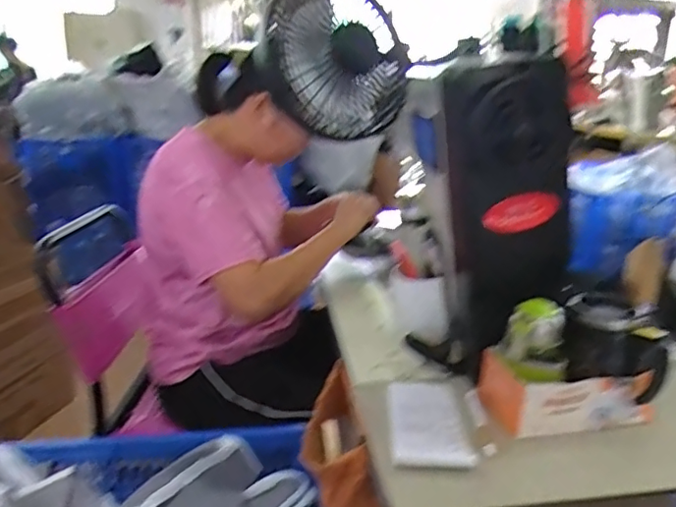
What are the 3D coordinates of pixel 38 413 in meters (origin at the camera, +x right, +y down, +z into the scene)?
(-0.943, 0.503, 1.833)

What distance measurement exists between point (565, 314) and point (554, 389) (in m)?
0.096

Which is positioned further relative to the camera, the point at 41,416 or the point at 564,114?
the point at 41,416

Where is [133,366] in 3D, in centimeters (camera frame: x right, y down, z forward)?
(-39.3, 21.8, 111.4)

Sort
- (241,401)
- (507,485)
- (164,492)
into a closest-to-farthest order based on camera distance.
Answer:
1. (507,485)
2. (164,492)
3. (241,401)

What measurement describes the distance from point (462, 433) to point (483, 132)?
1.130 ft

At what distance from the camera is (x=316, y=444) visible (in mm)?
770

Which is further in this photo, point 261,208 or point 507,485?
point 261,208

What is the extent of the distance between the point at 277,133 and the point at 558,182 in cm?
53.9

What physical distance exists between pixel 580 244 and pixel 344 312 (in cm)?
116.3

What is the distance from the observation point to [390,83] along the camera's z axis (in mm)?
708

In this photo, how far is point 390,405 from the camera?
0.730 meters

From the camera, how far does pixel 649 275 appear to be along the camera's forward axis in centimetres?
88.6

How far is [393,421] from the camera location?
69.4cm

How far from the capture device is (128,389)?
1.135 m

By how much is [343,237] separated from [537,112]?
1.573 ft

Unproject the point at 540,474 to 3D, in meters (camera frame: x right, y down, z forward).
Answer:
(0.220, 0.239, 0.627)

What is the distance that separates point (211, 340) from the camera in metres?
1.082

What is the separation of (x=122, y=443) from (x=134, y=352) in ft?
0.725

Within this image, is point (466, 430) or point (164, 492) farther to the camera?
point (164, 492)

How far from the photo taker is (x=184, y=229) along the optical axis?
103.2cm

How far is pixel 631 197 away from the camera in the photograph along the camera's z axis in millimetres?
1954

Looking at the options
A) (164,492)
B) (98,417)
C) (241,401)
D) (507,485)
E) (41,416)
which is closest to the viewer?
(507,485)
